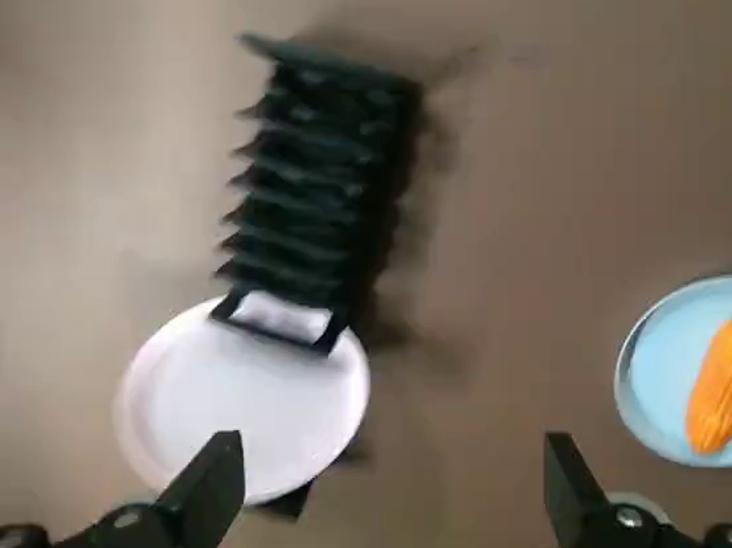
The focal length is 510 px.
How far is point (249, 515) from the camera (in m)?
0.57
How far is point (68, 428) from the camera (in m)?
0.56
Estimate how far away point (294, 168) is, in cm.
40.7
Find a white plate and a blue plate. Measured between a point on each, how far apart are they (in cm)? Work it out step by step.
White plate: at (204, 377), depth ~ 42.5 cm
Blue plate: at (663, 351), depth ~ 46.3 cm
Gap in the image plane ~ 40.0 cm
Depth gap = 46.3 - 42.5 = 3.8 cm
Total distance = sqrt(gap in the image plane**2 + depth gap**2) = sqrt(40.0**2 + 3.8**2) = 40.2 cm
